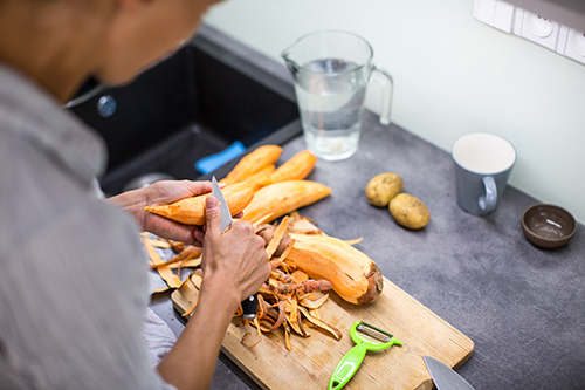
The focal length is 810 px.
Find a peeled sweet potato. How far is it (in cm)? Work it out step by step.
Position in the image: (198, 205)
Opposite edges: (144, 209), (253, 193)
Size in the image = √((253 - 144)² + (209 - 193)²) = 110 px
Real size ≈ 14.9 cm
Distance from the camera = focal length × real size / size in the image = 810 × 14.9 / 110 = 109.7 cm
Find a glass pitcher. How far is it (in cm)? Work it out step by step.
Position in the image: (334, 89)
Opposite edges: (329, 31), (339, 158)
Size in the image = √((339 - 329)² + (158 - 31)²) = 127 px
Real size ≈ 20.9 cm
Distance from the camera = focal length × real size / size in the image = 810 × 20.9 / 127 = 133.3 cm
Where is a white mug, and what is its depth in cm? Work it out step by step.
Position in the image: (481, 171)
Opposite edges: (476, 214), (486, 132)
Size in the image = √((486 - 476)² + (214 - 132)²) = 83 px
Real size ≈ 12.5 cm
Distance from the camera = focal length × real size / size in the image = 810 × 12.5 / 83 = 122.0 cm
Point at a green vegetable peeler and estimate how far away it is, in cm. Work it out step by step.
Position in the image: (359, 351)
Opposite edges: (329, 389), (379, 329)
Size in the image = √((379 - 329)² + (389 - 329)²) = 78 px
Real size ≈ 10.0 cm
Distance from the camera = focal length × real size / size in the image = 810 × 10.0 / 78 = 103.8 cm
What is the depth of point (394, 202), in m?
1.24
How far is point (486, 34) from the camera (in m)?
1.20
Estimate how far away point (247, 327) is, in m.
1.10
